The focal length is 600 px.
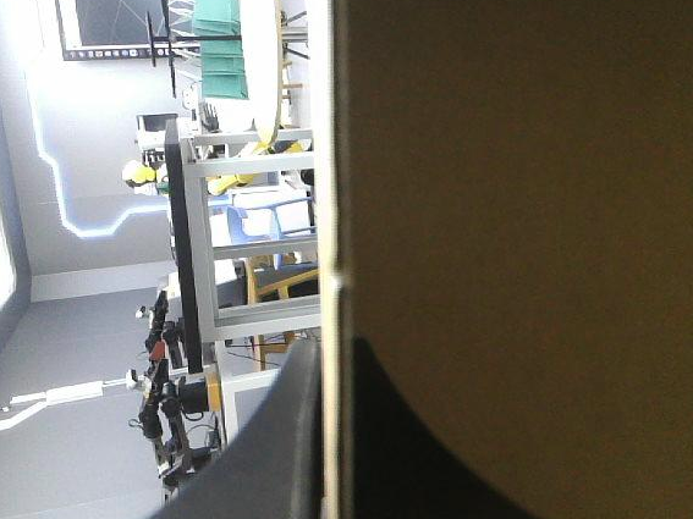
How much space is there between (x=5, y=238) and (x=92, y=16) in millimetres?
1992

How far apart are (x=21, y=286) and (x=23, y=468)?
7.688 feet

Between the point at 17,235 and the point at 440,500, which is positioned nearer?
the point at 440,500

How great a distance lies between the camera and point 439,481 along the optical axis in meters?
0.073

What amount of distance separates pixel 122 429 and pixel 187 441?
5.734ft

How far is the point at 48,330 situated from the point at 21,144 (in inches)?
62.66

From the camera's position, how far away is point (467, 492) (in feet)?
0.230

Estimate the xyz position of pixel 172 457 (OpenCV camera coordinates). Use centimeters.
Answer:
(-58.2, 66.3, 206.3)

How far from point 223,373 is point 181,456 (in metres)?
0.313

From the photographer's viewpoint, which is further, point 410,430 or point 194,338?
point 194,338

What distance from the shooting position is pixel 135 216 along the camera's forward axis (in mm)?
5446

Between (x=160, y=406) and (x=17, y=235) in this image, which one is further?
(x=17, y=235)

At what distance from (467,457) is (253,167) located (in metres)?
1.921

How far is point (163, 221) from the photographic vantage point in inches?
216.01

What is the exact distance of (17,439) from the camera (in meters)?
3.570

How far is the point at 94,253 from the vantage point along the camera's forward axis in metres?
5.490

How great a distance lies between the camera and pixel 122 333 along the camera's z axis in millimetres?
4878

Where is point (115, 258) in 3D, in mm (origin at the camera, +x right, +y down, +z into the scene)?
(-2132, -12, 5542)

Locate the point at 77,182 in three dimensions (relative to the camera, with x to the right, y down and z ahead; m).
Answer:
(-2.367, -0.680, 5.249)

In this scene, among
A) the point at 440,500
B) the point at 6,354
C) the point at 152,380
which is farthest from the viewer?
the point at 6,354

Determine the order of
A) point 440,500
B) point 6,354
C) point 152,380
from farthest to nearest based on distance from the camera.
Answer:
point 6,354 → point 152,380 → point 440,500

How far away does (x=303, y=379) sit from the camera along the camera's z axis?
0.324ft

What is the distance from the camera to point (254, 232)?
15.146ft
